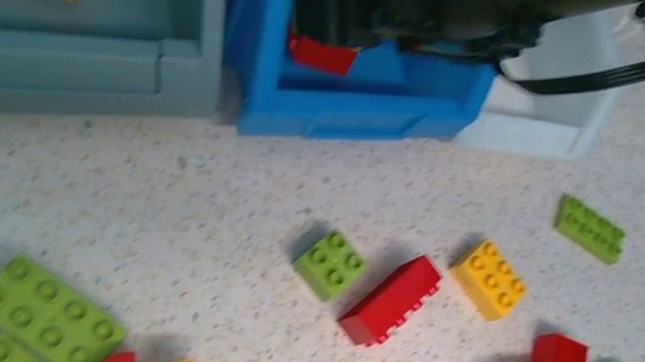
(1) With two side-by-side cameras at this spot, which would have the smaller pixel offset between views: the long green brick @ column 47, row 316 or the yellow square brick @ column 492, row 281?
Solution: The yellow square brick.
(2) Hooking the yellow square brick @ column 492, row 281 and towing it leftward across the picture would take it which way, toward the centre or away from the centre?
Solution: Toward the centre.
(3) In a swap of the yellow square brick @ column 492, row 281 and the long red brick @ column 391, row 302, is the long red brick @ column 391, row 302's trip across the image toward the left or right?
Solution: Right.
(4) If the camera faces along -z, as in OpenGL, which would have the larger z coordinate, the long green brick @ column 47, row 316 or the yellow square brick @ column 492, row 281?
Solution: The long green brick.
